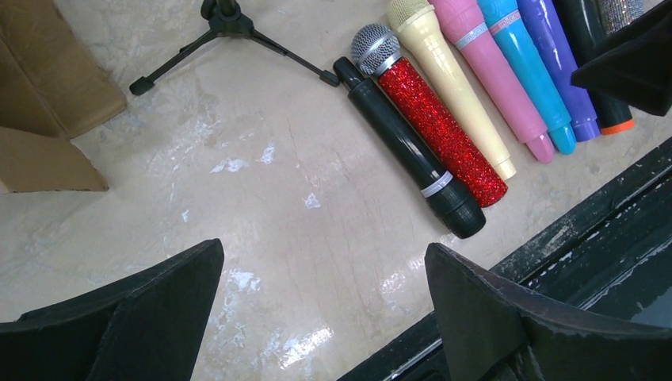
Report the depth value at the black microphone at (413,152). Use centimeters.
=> 35.9
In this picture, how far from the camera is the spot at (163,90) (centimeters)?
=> 35.9
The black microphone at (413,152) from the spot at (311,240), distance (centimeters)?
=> 14.4
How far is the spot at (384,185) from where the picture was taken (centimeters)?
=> 38.7
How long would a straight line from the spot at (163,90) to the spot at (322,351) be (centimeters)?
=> 32.7
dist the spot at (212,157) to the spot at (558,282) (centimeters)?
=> 42.8
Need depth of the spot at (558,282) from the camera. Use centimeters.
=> 41.0
